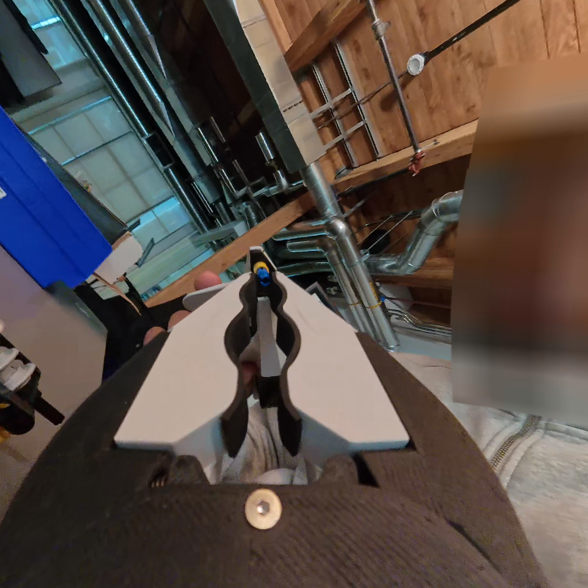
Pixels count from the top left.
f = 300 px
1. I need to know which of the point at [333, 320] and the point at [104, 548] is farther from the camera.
The point at [333, 320]
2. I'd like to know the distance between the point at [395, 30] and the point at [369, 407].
3.23 metres
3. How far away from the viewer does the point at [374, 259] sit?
3.13 metres
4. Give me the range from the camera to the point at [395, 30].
2.47 metres
